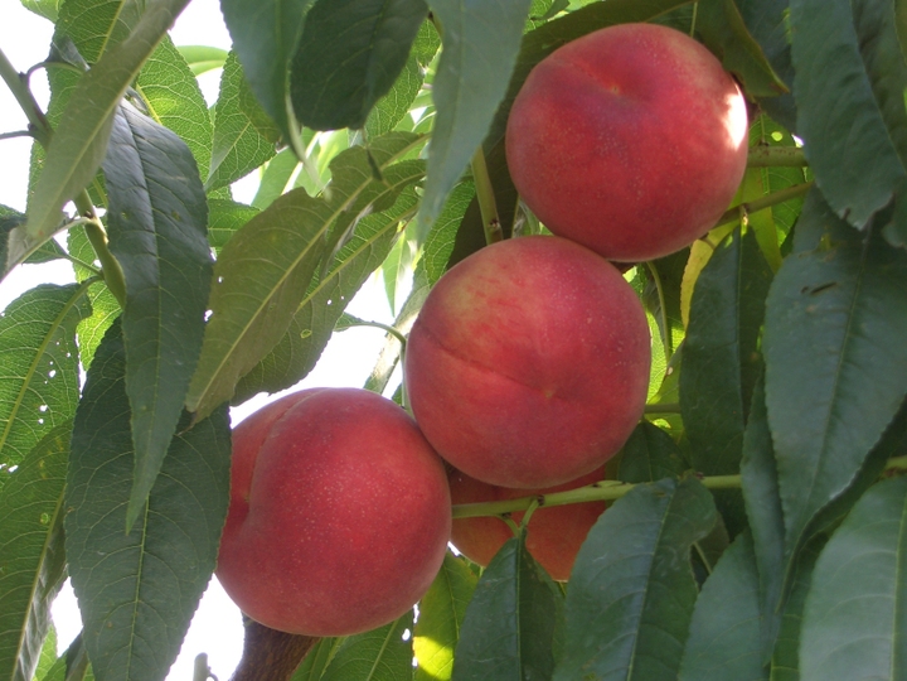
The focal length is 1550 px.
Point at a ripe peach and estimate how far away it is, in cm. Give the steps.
Location: (528, 362)
Endpoints: (467, 473), (591, 251)
Apparent size = sqrt((591 - 467)^2 + (473 - 251)^2) = 254 px
Real size ≈ 7.5 cm
Distance = focal length * real size / apparent size = 1550 * 7.5 / 254 = 45.8 cm
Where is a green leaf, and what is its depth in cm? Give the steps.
Location: (158, 280)
Endpoints: (135, 518), (146, 117)
Apparent size = sqrt((146 - 135)^2 + (518 - 117)^2) = 401 px
Real size ≈ 11.6 cm
Distance = focal length * real size / apparent size = 1550 * 11.6 / 401 = 44.8 cm
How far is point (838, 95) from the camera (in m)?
0.419
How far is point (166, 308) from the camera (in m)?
0.439
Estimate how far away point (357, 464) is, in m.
0.466
